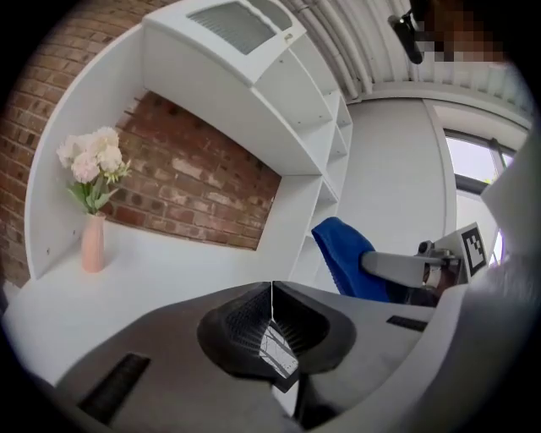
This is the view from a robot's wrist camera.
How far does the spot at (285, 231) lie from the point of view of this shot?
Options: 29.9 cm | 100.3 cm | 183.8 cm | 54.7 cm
54.7 cm
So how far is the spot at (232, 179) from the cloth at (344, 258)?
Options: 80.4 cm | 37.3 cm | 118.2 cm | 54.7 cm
54.7 cm
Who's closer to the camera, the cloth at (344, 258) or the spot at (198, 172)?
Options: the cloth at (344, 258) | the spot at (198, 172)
the cloth at (344, 258)
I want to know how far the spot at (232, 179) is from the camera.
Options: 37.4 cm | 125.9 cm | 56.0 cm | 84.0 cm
56.0 cm
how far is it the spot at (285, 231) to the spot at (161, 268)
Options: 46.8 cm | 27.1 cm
46.8 cm
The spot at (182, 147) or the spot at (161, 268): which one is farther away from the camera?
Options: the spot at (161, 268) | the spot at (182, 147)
the spot at (182, 147)
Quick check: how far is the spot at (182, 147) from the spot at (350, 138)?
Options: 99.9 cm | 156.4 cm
99.9 cm
